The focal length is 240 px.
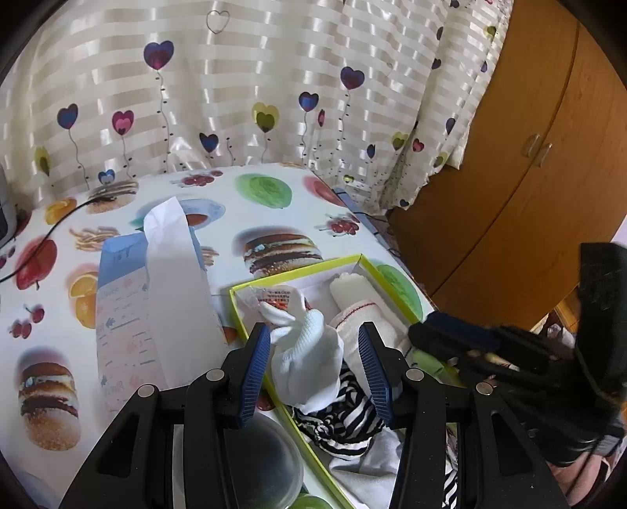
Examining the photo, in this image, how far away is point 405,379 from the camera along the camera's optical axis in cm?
7.4

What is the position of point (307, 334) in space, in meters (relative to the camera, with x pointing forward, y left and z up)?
(0.129, 0.003, -0.038)

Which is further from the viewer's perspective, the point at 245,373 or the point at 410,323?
the point at 410,323

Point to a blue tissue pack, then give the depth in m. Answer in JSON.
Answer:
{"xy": [129, 313], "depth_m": 0.109}

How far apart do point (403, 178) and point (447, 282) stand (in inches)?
17.92

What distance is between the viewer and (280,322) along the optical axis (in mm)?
139

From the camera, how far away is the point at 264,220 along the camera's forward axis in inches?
12.14

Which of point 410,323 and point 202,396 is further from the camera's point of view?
point 410,323

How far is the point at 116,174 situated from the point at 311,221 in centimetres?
39.4

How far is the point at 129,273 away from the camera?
0.125m

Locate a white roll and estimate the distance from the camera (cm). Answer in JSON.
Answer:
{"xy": [348, 286], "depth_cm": 24.1}

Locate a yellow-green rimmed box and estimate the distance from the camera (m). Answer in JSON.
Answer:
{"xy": [297, 274], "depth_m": 0.224}

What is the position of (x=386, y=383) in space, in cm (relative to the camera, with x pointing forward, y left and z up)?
(7.3, -2.5, -4.0)

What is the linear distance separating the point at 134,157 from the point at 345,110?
52.6 cm

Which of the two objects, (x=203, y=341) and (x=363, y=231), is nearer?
(x=203, y=341)

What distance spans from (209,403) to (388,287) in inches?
8.38

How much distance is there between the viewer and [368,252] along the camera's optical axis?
1.054 ft

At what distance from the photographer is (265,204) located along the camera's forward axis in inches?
13.09

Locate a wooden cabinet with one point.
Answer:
(529, 195)

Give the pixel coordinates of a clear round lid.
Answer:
[267, 462]

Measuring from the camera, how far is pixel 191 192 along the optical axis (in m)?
0.307

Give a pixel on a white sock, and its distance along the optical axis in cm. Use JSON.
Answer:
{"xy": [310, 363], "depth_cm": 12.8}

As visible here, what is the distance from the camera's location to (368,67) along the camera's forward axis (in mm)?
453
